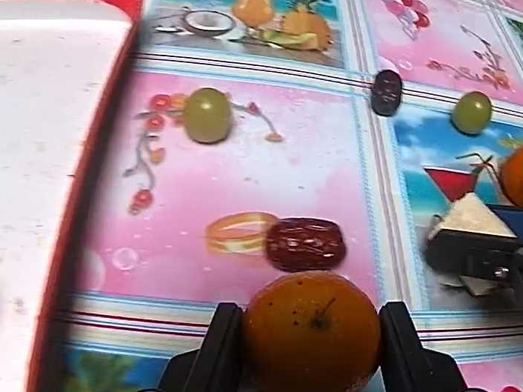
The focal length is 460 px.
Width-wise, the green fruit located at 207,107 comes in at 22mm.
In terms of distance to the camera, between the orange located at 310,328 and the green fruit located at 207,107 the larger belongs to the green fruit.
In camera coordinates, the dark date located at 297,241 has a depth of 173mm.
